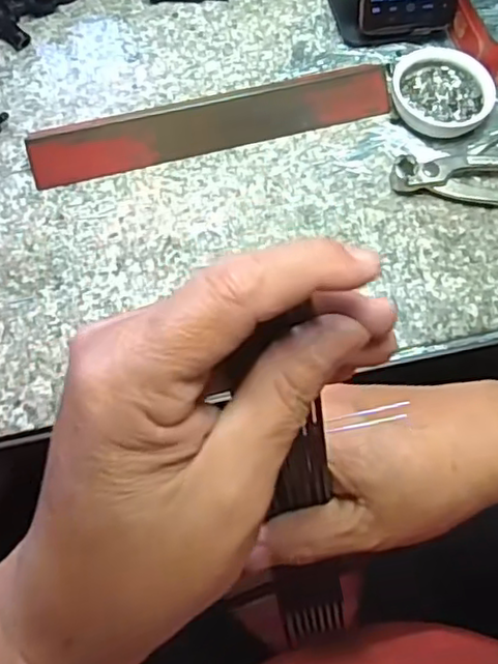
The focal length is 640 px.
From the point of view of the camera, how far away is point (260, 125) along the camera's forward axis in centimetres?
45.1

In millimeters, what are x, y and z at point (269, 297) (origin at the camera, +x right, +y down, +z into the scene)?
(5, -9, 158)

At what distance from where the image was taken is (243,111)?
0.447m

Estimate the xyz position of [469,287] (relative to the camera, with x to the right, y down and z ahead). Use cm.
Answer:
(14.3, -3.1, 41.7)

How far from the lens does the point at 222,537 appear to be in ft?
0.579

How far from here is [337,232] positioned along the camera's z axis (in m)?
0.430

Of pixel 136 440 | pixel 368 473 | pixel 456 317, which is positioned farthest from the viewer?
pixel 456 317

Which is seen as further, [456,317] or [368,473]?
[456,317]

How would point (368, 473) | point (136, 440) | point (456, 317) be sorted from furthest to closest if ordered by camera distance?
1. point (456, 317)
2. point (368, 473)
3. point (136, 440)

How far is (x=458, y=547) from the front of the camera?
0.503m

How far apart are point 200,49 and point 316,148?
0.133m

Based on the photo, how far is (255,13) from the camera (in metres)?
0.494

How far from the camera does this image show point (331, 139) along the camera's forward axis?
453 millimetres

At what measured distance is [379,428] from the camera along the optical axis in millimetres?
288

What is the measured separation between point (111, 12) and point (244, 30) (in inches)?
4.50

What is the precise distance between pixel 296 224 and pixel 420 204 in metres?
0.089

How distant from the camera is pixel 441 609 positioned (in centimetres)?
50.3

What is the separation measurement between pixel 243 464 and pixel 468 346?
27.2 centimetres

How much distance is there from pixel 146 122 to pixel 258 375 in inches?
12.14

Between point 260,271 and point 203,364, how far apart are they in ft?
0.084

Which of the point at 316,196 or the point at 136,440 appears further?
the point at 316,196

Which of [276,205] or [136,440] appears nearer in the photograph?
[136,440]

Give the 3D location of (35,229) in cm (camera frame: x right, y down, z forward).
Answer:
(-14.2, -7.1, 42.7)
